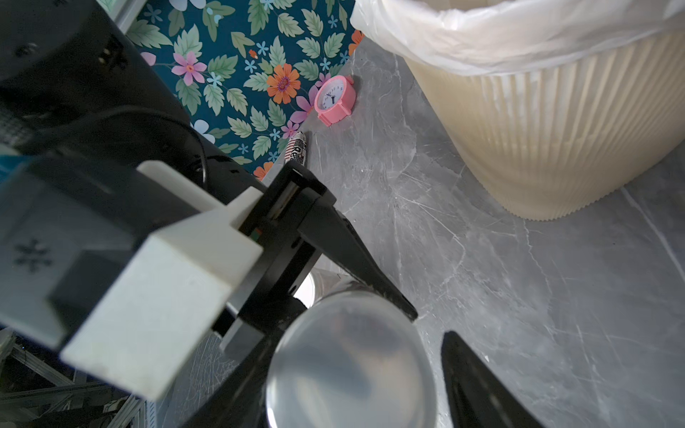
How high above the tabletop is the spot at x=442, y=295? Measured up from the tabletop, the spot at x=442, y=295 is at 0.0 inches.
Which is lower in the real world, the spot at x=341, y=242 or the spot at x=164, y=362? The one that's lower is the spot at x=341, y=242.
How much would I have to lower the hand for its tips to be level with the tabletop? The tool tip's height over the tabletop is 11.3 inches.
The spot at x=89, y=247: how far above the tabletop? Relative to the tabletop, the height of the spot at x=89, y=247 is 14.5 inches.
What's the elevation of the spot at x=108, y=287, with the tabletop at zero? The spot at x=108, y=287 is 14.3 inches above the tabletop.
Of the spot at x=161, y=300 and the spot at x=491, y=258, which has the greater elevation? Of the spot at x=161, y=300 and the spot at x=491, y=258, the spot at x=161, y=300 is higher.
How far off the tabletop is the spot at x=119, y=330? Measured up from the tabletop, the spot at x=119, y=330 is at 14.1 inches.
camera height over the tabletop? The lens's height over the tabletop is 14.9 inches.
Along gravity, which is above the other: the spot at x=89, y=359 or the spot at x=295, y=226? Of the spot at x=89, y=359 and the spot at x=295, y=226, the spot at x=89, y=359 is higher.
